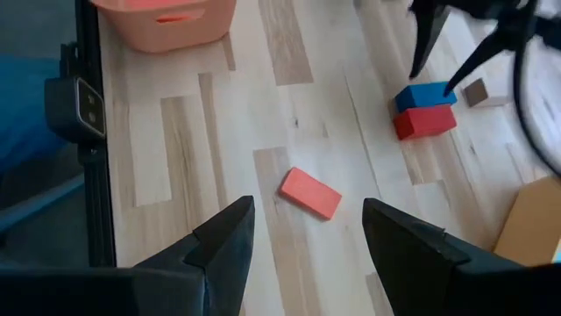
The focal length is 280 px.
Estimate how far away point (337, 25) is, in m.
0.374
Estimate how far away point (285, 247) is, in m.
0.286
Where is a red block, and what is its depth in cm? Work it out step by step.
Position in the image: (422, 122)
Edges: (395, 126), (453, 117)
Span in the image = √((453 - 395)² + (126 - 117)²) = 59 px
True span ≈ 6.7 cm
Depth = focal length × true span / span in the image = 280 × 6.7 / 59 = 31.8 cm
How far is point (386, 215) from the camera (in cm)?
8.6
